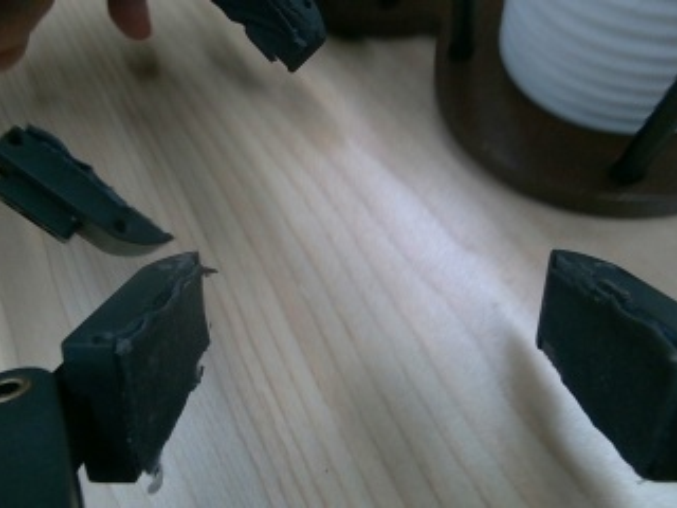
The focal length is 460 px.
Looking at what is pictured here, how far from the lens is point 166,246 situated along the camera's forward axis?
0.508 ft

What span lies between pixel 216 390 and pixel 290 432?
25 mm

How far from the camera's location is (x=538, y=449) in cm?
11.0

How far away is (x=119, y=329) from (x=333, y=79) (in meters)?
0.135

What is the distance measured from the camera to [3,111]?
0.202 m

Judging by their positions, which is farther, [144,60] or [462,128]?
[144,60]

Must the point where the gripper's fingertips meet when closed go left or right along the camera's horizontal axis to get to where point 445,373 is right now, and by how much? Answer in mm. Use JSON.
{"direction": "right", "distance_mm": 20}

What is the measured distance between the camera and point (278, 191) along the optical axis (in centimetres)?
15.5

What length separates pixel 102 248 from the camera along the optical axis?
149 millimetres

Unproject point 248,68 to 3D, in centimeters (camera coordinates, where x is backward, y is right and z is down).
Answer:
(-18.3, -3.6, -7.4)

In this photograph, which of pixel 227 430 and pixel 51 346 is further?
pixel 51 346

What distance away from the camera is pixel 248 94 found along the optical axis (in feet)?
0.580

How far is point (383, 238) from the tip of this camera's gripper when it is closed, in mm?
31

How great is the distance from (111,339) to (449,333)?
0.089 meters

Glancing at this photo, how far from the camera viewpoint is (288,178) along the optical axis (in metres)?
0.157

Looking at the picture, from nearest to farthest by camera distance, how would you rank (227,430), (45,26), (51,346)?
(227,430) < (51,346) < (45,26)

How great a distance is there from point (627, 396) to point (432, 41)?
14.2 cm

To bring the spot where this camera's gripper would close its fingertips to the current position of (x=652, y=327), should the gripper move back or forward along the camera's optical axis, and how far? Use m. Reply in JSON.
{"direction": "back", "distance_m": 0.047}

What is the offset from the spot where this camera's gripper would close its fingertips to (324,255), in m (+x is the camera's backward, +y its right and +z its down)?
(-0.030, -0.012, -0.006)

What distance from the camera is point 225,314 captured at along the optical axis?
0.140 metres

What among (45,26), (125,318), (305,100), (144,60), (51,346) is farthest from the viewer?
(45,26)

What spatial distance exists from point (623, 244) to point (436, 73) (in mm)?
77

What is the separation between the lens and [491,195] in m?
0.140

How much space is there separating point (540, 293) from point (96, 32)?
0.221 metres

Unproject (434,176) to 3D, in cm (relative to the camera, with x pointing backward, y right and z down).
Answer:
(-14.6, 3.1, -2.5)

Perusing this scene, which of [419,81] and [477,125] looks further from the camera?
[419,81]

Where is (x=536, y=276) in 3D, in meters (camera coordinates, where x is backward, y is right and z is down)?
(-0.127, 0.055, 0.006)
